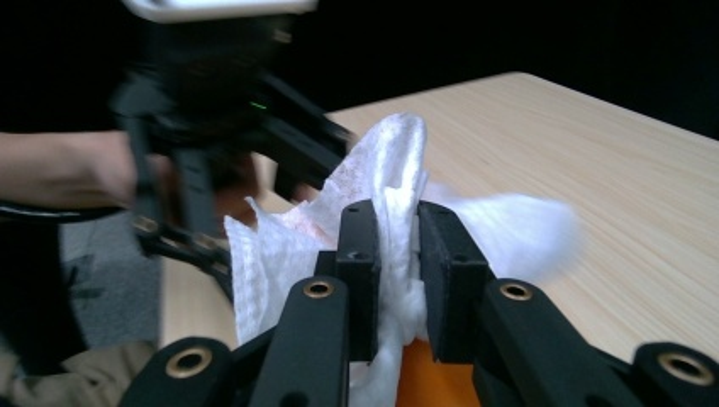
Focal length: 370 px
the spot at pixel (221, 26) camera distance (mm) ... 146
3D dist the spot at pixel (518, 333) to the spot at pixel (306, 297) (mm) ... 35
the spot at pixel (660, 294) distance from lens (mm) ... 261
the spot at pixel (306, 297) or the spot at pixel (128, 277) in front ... spot at pixel (306, 297)
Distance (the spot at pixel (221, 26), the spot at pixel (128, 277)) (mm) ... 1311
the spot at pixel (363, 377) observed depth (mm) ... 77
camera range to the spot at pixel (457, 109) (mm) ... 546
